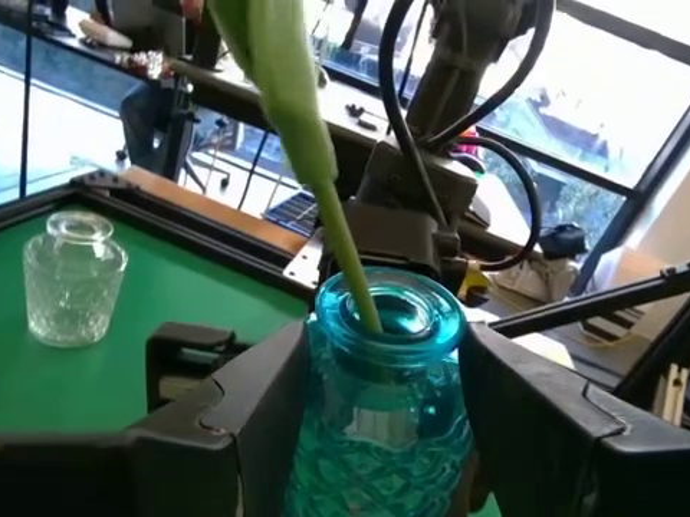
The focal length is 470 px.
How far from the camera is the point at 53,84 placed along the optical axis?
300.1 centimetres

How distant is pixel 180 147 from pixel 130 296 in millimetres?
1846

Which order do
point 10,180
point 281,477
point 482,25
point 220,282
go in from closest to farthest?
1. point 281,477
2. point 482,25
3. point 220,282
4. point 10,180

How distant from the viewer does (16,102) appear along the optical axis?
2907 millimetres

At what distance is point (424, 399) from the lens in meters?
0.10

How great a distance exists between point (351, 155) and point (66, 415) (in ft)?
2.07

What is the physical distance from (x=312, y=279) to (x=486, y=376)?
1.611ft

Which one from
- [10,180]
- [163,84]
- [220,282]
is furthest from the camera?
[10,180]

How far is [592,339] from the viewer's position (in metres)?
2.85

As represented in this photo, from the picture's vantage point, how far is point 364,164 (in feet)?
2.73

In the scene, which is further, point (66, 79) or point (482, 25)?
point (66, 79)

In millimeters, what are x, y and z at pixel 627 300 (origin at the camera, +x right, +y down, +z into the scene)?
(304, 46, 499)

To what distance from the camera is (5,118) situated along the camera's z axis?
2670mm

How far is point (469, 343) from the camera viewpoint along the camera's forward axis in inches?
3.92

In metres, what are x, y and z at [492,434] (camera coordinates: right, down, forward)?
(0.028, 0.033, 0.088)

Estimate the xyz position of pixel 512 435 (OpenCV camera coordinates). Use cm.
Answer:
(2.9, 3.0, 7.9)

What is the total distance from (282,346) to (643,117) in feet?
11.88

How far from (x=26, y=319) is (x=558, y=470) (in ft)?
1.43

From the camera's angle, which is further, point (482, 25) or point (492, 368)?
point (482, 25)

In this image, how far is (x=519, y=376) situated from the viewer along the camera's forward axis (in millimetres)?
75

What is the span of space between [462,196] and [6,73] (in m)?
3.94

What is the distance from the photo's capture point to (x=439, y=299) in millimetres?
112

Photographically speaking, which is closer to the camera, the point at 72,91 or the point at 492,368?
the point at 492,368
